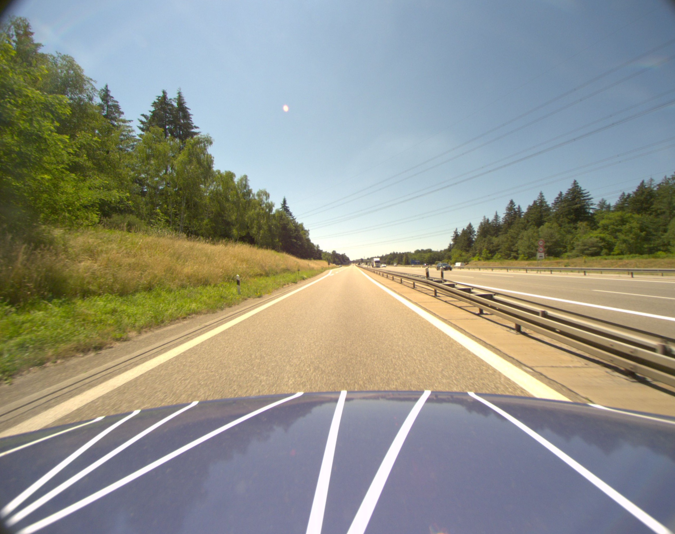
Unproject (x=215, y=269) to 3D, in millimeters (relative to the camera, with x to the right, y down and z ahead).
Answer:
(-6548, 108, 13475)

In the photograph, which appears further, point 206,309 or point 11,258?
point 206,309

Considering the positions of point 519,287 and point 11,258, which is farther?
point 519,287

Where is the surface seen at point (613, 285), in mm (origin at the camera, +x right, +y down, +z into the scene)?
(16758, 1106, 14572)

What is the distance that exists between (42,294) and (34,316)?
0.81m

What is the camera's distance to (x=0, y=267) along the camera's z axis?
570 cm

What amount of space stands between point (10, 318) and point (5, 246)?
2.92m

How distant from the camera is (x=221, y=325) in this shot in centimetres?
720

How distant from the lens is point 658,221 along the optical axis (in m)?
76.1

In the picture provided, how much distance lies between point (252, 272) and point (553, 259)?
9165 centimetres

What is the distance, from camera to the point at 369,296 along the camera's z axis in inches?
498

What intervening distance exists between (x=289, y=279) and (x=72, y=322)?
51.8 ft

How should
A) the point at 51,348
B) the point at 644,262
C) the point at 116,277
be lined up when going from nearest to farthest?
1. the point at 51,348
2. the point at 116,277
3. the point at 644,262

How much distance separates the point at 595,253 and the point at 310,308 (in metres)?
97.8

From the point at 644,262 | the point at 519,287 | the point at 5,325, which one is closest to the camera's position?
the point at 5,325

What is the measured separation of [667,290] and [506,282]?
7655mm

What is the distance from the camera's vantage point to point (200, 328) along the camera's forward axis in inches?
272

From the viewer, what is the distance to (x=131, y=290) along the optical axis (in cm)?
779

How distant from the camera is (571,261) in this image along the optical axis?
2517 inches

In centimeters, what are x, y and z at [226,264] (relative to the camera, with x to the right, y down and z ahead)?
(-632, -16, 1433)

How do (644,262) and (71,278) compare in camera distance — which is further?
(644,262)

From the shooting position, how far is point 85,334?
5.17 m

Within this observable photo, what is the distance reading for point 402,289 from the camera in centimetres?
1529
